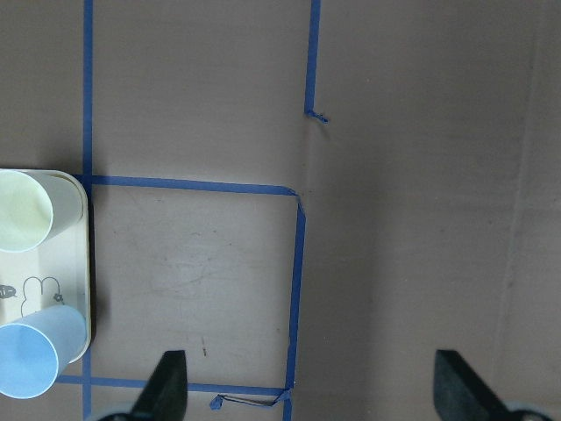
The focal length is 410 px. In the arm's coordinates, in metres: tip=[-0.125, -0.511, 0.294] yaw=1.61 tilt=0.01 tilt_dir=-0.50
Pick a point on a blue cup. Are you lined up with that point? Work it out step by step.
Blue cup: at (31, 365)
Spot straight below the gripper: (295, 232)
Offset right in the image ≈ -0.283 m
Offset up in the image ≈ -0.134 m
Image right, in the arm's axes = (cos(yaw), sin(yaw)) = (cos(1.61), sin(1.61)) = (-0.039, 0.999)
Image up, in the arm's axes = (-sin(yaw), cos(yaw)) = (-0.999, -0.039)
Move = offset right × image right + offset up × image up = -0.283 × (-0.039, 0.999) + (-0.134) × (-0.999, -0.039) = (0.145, -0.277) m
New position = tip + move = (-0.125, -0.511) + (0.145, -0.277) = (0.020, -0.788) m
Length of the move = √(0.145² + (-0.277)²) = 0.313 m
Lined up (within 0.02 m)? 0.313 ≥ 0.02, so no
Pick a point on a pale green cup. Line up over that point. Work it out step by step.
Pale green cup: at (22, 210)
Spot straight below the gripper: (295, 232)
Offset right in the image ≈ -0.307 m
Offset up in the image ≈ 0.027 m
Image right, in the arm's axes = (cos(yaw), sin(yaw)) = (cos(1.61), sin(1.61)) = (-0.039, 0.999)
Image up, in the arm's axes = (-sin(yaw), cos(yaw)) = (-0.999, -0.039)
Move = offset right × image right + offset up × image up = -0.307 × (-0.039, 0.999) + 0.027 × (-0.999, -0.039) = (-0.015, -0.308) m
New position = tip + move = (-0.125, -0.511) + (-0.015, -0.308) = (-0.140, -0.819) m
Length of the move = √((-0.015)² + (-0.308)²) = 0.308 m
Lined up before the move (within 0.02 m)? 0.308 ≥ 0.02, so no
